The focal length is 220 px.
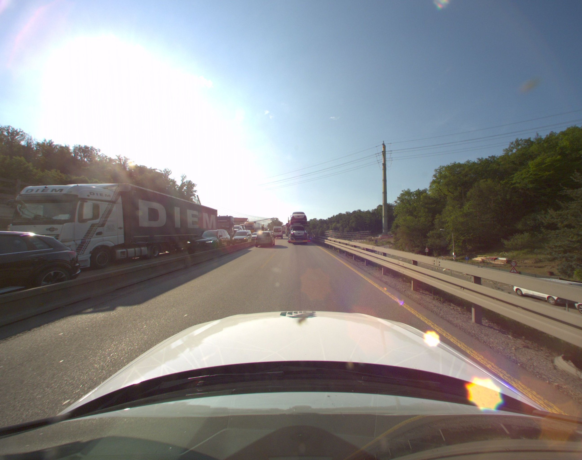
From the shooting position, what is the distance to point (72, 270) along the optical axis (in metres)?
5.65

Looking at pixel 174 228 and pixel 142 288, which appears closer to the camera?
pixel 142 288

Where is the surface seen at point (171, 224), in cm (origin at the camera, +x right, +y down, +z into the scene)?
(-860, -32, 1520)

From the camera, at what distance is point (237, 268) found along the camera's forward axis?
8.80 m

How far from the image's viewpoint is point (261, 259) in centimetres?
1182

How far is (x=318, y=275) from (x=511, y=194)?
199 ft

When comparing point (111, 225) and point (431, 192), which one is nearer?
point (111, 225)

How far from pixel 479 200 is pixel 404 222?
1758 cm

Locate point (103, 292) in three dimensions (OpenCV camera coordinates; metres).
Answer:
(-4.80, 1.57, 5.45)

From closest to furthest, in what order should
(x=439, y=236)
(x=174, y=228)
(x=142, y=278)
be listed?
(x=142, y=278)
(x=174, y=228)
(x=439, y=236)

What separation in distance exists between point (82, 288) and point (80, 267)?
4.46 ft

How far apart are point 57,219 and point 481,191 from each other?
6544 cm

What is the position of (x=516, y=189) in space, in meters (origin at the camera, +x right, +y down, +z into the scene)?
(52.79, -9.18, 51.95)

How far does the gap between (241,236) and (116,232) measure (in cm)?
1572

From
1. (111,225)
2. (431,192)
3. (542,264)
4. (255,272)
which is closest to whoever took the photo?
(255,272)

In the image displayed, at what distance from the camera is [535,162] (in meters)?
49.1

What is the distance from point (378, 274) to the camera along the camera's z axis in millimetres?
7584

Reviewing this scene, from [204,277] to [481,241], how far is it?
5812 cm

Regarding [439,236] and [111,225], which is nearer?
[111,225]

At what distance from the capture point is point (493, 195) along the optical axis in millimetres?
49027

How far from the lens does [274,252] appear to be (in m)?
15.6

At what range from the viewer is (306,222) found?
25.0 metres

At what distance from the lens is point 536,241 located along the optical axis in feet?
133
